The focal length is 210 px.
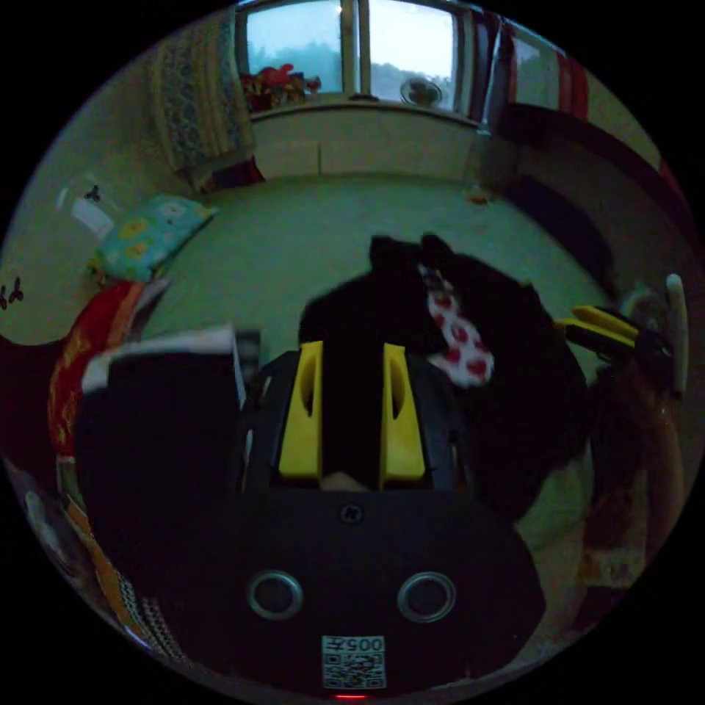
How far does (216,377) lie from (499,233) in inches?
46.11

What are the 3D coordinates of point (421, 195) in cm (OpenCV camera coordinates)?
(36.6, -89.6, 88.8)

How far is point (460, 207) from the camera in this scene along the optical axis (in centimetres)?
84.2

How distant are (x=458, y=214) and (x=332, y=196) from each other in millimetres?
640

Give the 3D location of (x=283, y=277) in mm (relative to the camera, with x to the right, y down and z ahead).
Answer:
(-201, -227, 533)

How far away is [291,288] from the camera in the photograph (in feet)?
1.67

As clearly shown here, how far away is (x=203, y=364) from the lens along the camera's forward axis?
0.799 ft

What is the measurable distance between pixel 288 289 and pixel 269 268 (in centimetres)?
13.4

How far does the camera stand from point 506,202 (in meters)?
1.02

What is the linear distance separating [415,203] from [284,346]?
948mm

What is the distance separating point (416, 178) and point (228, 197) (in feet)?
4.30

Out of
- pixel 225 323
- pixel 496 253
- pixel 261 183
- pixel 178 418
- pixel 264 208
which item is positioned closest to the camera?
pixel 178 418

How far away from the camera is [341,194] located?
34.20 inches

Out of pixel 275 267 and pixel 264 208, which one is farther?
pixel 264 208

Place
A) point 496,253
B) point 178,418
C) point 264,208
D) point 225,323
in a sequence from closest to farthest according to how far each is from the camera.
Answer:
point 178,418 → point 225,323 → point 496,253 → point 264,208

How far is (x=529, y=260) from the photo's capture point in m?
0.63

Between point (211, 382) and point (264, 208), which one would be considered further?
point (264, 208)

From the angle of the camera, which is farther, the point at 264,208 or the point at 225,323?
the point at 264,208

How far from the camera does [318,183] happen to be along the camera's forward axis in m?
0.98

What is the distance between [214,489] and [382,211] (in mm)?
1032

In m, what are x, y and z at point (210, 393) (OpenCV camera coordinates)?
(-0.198, 0.047, 0.238)

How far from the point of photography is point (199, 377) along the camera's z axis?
0.23 metres

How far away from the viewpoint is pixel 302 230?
66.8cm
